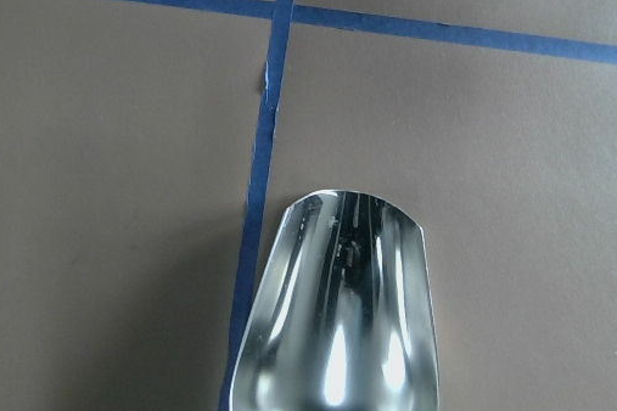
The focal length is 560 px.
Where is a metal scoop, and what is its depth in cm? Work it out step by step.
Pixel: (337, 332)
Edge pixels: (250, 313), (432, 313)
Size in pixels = 432 - 250 = 182 px
True size ≈ 9.3 cm
Distance = focal length * true size / size in pixels = 560 * 9.3 / 182 = 28.6 cm
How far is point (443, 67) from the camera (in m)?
0.307
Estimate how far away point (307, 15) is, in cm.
30.8
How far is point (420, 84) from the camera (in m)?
0.306
